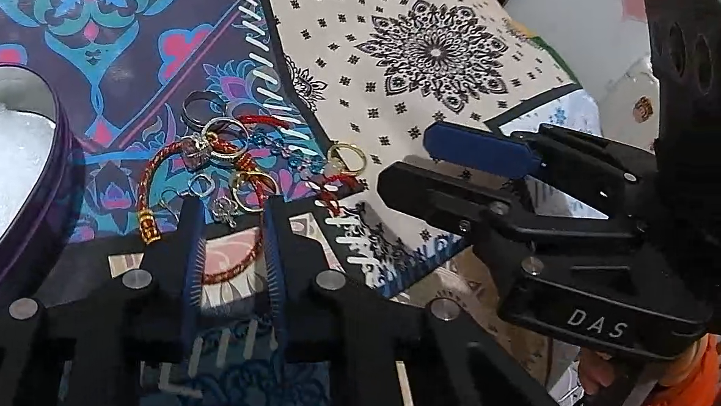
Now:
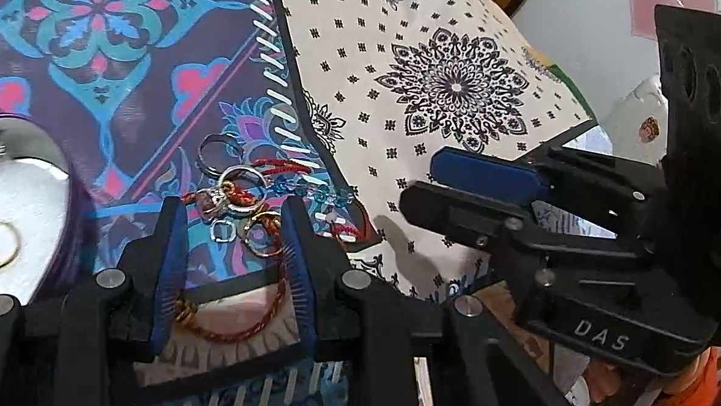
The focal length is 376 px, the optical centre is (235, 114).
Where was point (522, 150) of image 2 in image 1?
[502, 107]
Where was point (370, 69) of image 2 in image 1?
[350, 37]
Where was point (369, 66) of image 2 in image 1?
[350, 35]
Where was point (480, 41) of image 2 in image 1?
[458, 10]
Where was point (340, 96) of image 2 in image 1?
[320, 62]
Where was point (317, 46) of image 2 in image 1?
[297, 16]
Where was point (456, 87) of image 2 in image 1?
[435, 52]
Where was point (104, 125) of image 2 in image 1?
[94, 84]
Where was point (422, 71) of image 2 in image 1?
[402, 39]
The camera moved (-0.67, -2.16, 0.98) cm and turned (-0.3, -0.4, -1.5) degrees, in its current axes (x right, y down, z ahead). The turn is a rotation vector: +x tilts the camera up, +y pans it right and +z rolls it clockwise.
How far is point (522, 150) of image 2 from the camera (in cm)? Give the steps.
Same point in image 1: (502, 107)
Lens distortion: too large to triangulate
Depth: about 17.1 cm
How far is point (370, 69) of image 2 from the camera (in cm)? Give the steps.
Same point in image 1: (350, 37)
Lens distortion: small
With the camera's turn undone = (350, 37) rotated by (0.3, 0.4, 1.5) degrees = (355, 38)
Disparity in y = 38 - 69 = -31 px
Pixels from centre = 38 - 114 = -76 px
Depth = (focal length * move down - pixels from centre * move ahead) / disparity = (376 * (-2.16) - (-76) * 0.98) / (-31) = (-812.16 - (-74.48)) / (-31) = -737.68 / (-31) = 23.8 cm
